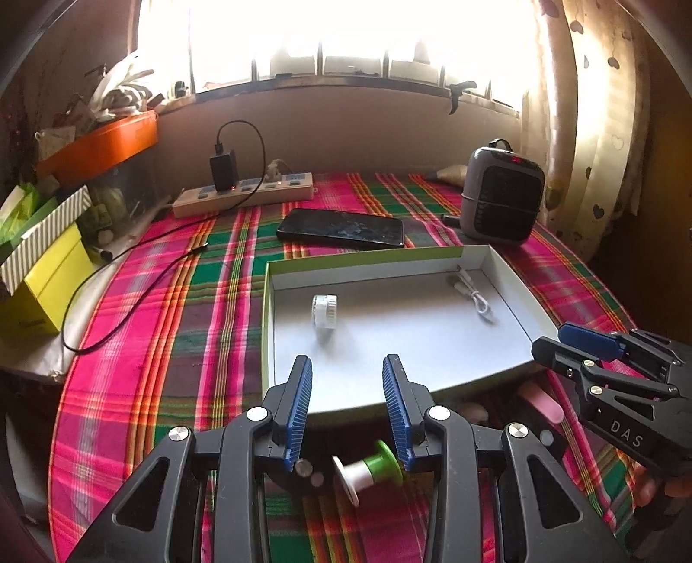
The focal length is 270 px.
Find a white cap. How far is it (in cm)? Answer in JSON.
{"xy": [323, 303], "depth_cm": 21.2}
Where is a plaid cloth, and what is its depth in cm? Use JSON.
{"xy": [193, 374], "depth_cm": 18.9}
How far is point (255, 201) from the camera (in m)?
0.41
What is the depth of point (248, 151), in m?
0.49
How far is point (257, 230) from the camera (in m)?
0.35
